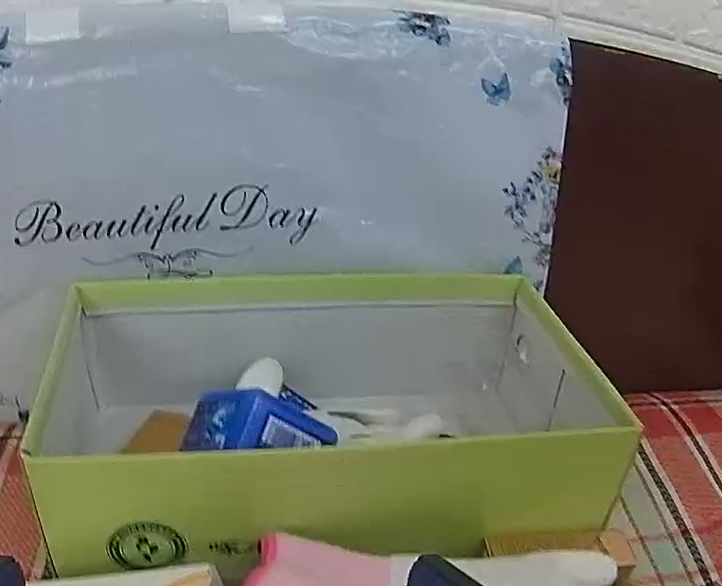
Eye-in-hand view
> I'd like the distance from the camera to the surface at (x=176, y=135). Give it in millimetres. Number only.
367
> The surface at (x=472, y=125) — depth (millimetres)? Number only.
403
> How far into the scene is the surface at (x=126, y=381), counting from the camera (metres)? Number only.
0.42
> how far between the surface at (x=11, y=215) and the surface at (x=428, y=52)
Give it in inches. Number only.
10
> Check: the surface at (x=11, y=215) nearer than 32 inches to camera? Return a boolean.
True
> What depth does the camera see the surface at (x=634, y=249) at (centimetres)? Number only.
46
